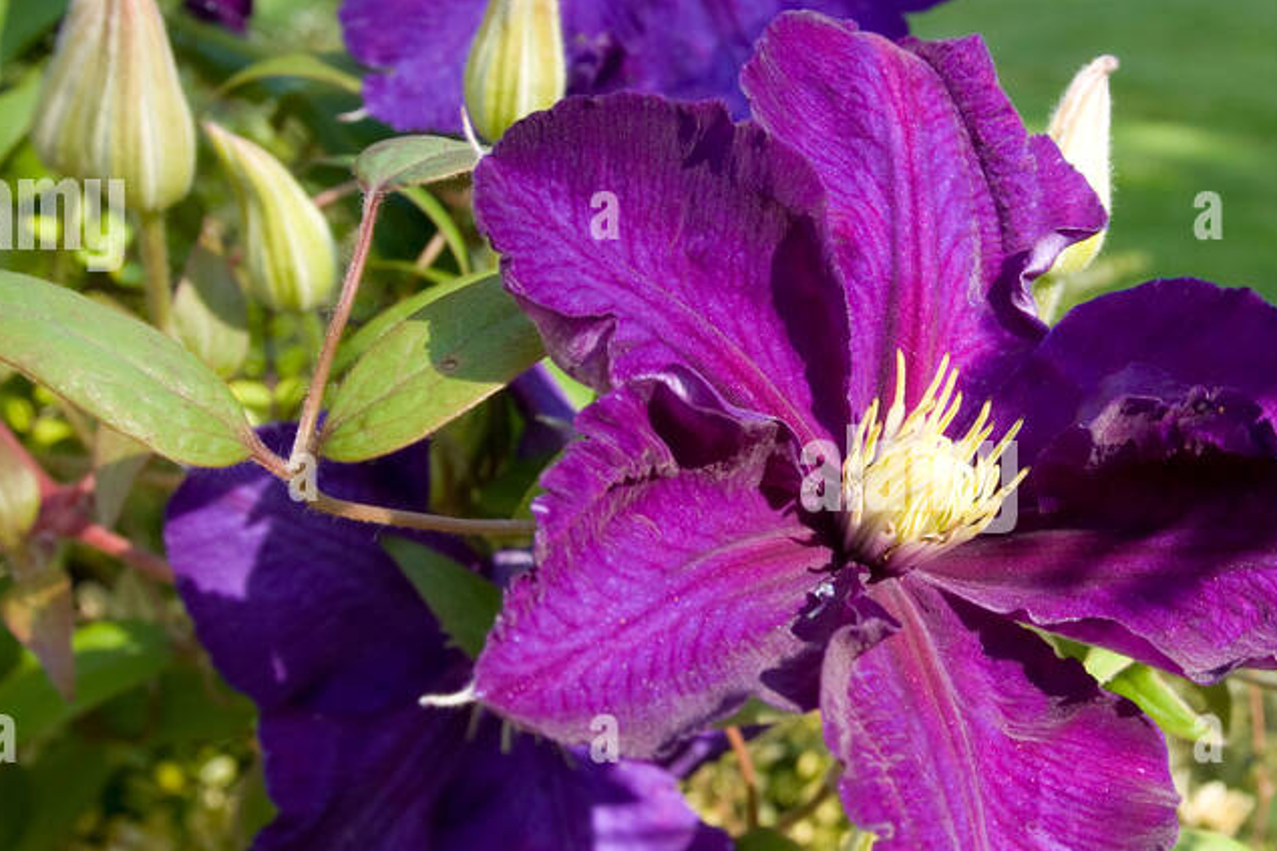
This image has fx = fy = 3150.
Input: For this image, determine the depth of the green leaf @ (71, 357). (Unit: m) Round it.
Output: 0.41 m
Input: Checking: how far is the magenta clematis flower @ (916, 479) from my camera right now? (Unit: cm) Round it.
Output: 43 cm
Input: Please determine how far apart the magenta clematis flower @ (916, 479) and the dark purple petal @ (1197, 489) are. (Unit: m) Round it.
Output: 0.04 m
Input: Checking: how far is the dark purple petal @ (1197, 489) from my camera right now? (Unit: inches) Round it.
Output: 17 in
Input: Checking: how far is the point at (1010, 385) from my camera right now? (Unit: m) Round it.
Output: 0.45 m
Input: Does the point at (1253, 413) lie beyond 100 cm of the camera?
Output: No
